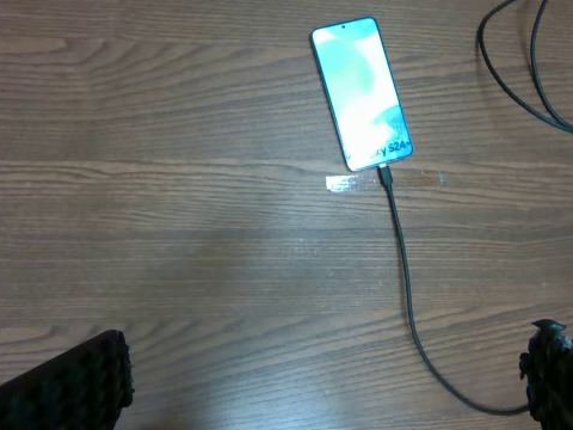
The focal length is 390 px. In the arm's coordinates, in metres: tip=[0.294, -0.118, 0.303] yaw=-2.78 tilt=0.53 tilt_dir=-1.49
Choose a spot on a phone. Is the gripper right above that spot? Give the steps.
Phone: pixel (349, 49)
Going straight down, the gripper lands at: (268, 262)
Offset right in the picture ≈ 0.082 m
Offset up in the picture ≈ 0.226 m
Picture right, in the arm's axes = (cos(yaw), sin(yaw)) = (cos(-2.78), sin(-2.78)) = (-0.935, -0.354)
Picture up, in the arm's axes = (-sin(yaw), cos(yaw)) = (0.354, -0.935)
Move = offset right × picture right + offset up × picture up = 0.082 × (-0.935, -0.354) + 0.226 × (0.354, -0.935) = (0.003, -0.240) m
New position = tip + move = (0.294, -0.118) + (0.003, -0.240) = (0.297, -0.358) m
Distance to move = √(0.003² + (-0.240)²) = 0.240 m
Lined up (within 0.02 m)? 0.240 ≥ 0.02, so no
